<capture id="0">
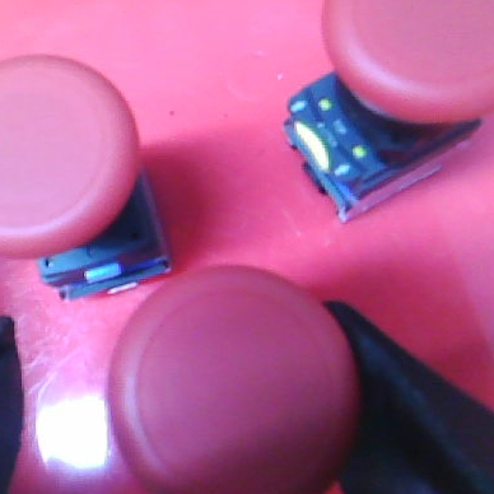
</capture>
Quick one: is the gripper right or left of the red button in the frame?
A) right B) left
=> B
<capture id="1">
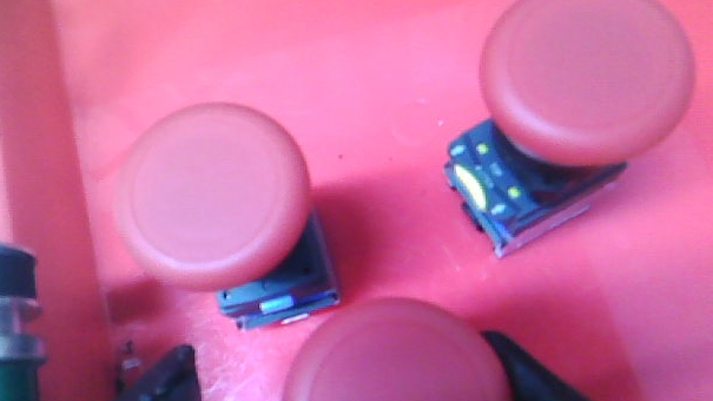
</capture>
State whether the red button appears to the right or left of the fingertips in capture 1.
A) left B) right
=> B
